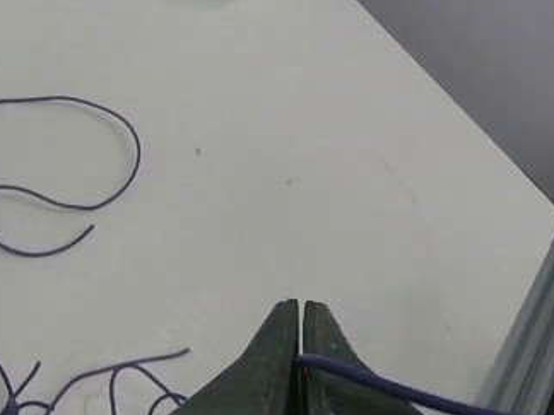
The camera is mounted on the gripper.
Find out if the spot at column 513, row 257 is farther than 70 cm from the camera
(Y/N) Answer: N.
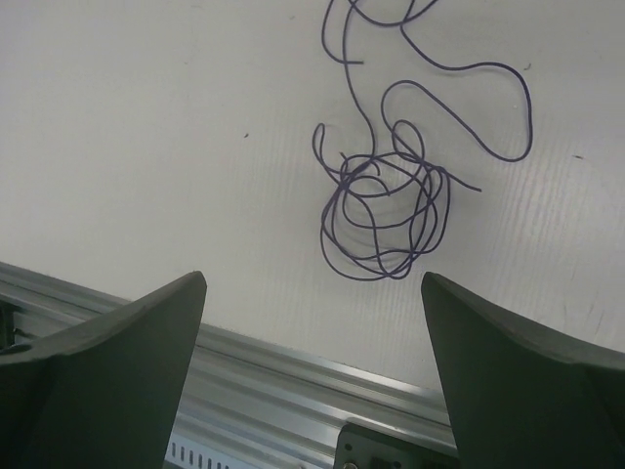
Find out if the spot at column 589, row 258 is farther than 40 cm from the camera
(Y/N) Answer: N.
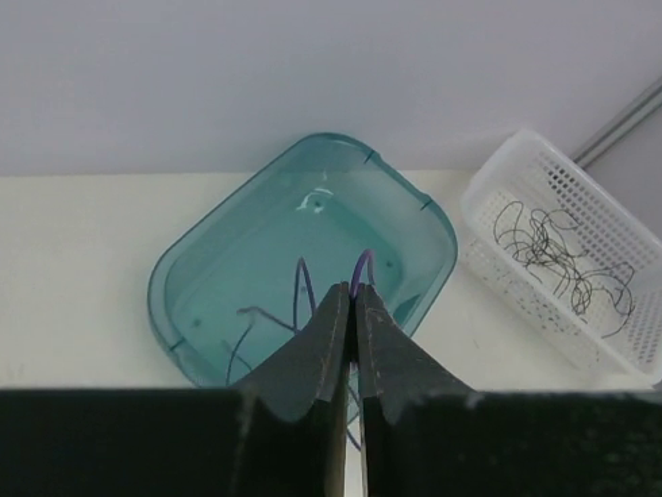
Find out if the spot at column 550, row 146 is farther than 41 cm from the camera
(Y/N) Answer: Y.
